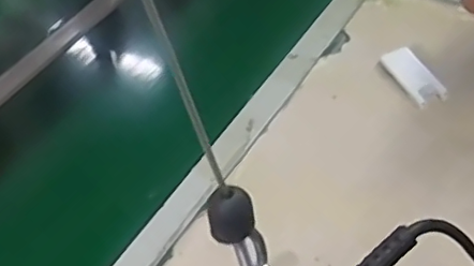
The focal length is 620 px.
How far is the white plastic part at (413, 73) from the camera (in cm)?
74.3
